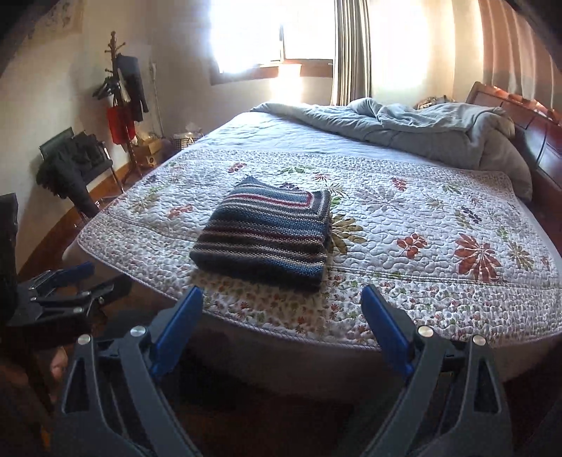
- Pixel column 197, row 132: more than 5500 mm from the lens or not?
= no
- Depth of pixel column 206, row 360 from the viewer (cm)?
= 41
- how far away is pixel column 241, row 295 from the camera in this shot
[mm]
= 364
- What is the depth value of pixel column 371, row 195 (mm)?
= 607
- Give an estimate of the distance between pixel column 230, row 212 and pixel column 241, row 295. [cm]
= 17
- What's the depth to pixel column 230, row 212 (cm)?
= 42
